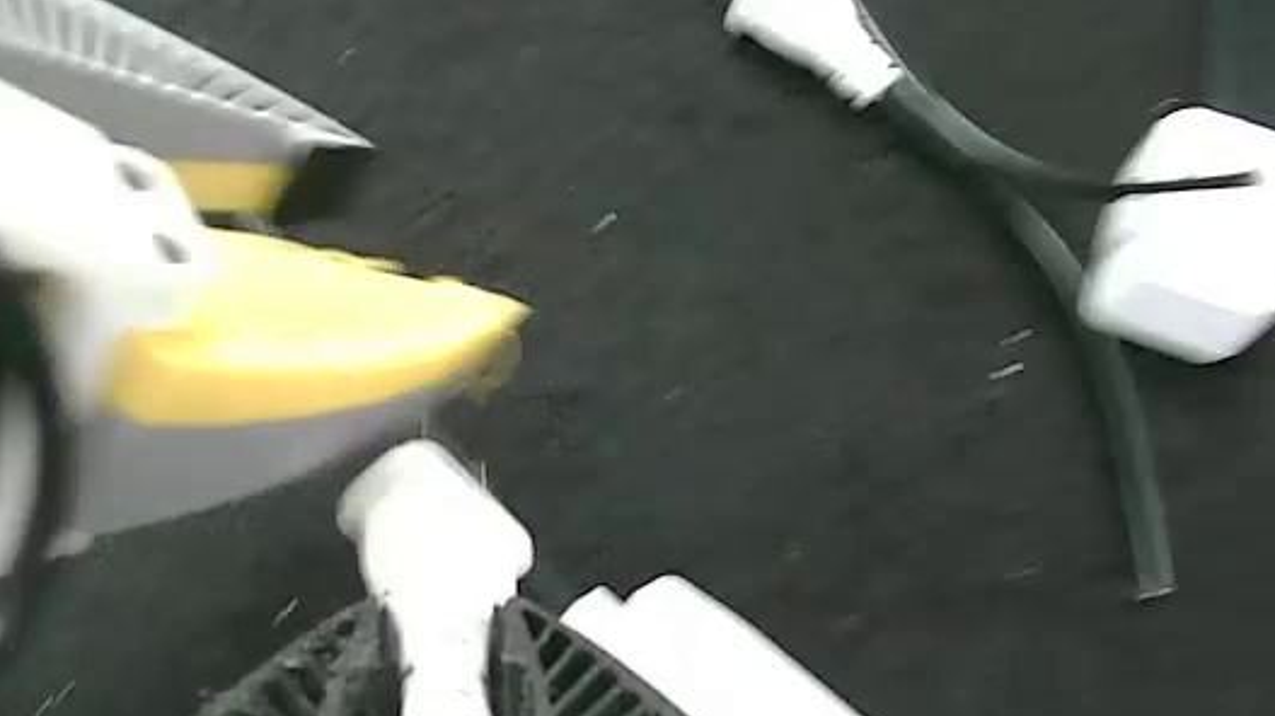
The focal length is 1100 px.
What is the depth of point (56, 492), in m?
0.096
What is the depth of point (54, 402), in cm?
9.0
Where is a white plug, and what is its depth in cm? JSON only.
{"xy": [1193, 272], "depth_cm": 21.8}
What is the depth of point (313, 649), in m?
0.116
